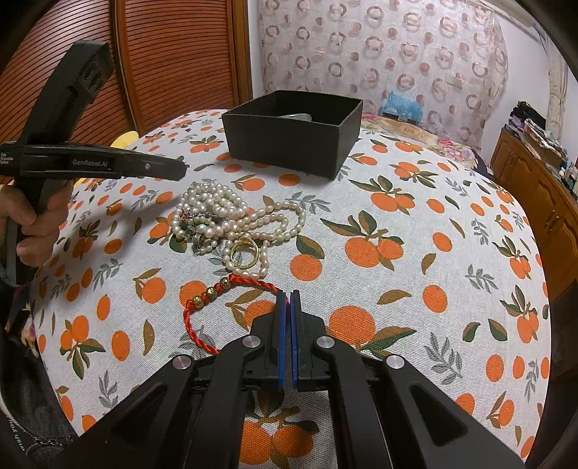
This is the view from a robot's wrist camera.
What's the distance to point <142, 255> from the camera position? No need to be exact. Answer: 0.16 m
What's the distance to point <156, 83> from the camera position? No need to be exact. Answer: 0.67 m
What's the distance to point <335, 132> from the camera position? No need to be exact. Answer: 0.17 m
